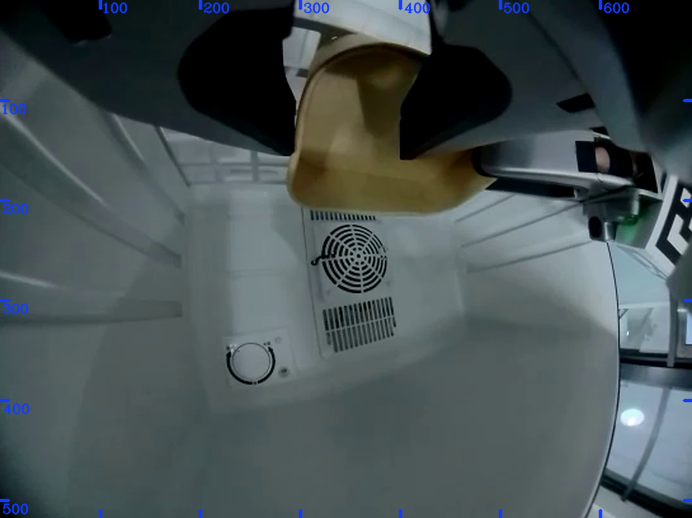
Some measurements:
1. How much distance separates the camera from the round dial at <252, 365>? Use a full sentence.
The round dial at <252, 365> lies at roughly 152 mm from the camera.
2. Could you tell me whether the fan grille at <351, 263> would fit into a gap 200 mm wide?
yes
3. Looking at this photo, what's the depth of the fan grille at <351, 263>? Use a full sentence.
The depth of the fan grille at <351, 263> is 207 mm.
